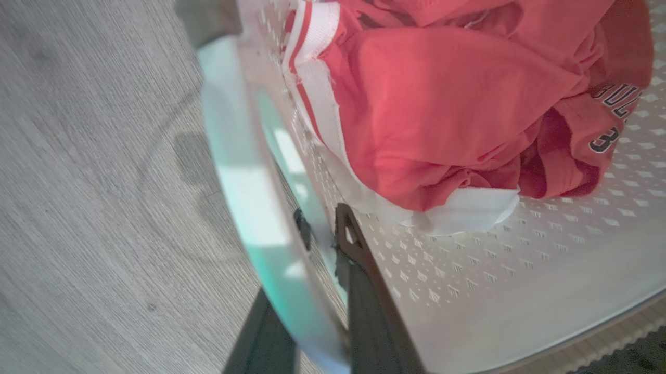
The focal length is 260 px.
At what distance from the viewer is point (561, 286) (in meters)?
0.132

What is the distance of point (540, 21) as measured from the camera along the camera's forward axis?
0.431 feet

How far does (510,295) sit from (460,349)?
47 mm

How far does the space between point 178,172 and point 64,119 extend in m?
0.107

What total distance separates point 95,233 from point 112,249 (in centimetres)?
2.2

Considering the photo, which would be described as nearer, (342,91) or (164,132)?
(342,91)

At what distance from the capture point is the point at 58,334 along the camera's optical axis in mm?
275

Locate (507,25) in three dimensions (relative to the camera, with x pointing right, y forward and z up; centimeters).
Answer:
(9.5, 13.3, 8.4)

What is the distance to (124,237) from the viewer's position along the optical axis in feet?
0.806

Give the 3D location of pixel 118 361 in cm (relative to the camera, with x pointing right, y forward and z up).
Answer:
(-25.8, 29.2, -22.2)

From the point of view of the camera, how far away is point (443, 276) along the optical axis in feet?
0.514

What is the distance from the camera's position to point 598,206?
16.1 centimetres

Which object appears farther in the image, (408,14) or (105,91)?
(105,91)

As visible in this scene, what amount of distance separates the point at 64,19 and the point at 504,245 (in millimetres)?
381

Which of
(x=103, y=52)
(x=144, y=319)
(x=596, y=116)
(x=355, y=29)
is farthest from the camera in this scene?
(x=144, y=319)

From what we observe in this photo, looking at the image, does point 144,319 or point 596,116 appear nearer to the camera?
point 596,116

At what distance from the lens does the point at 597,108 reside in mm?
156

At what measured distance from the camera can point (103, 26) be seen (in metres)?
0.199

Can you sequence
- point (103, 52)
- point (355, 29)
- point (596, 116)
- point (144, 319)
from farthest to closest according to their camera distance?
point (144, 319) > point (103, 52) > point (596, 116) > point (355, 29)

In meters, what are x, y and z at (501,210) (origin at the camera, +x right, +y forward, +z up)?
(0.116, 0.172, -0.021)

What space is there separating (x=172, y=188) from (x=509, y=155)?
275mm

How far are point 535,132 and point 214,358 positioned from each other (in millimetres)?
392

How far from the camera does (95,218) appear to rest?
23.8 cm
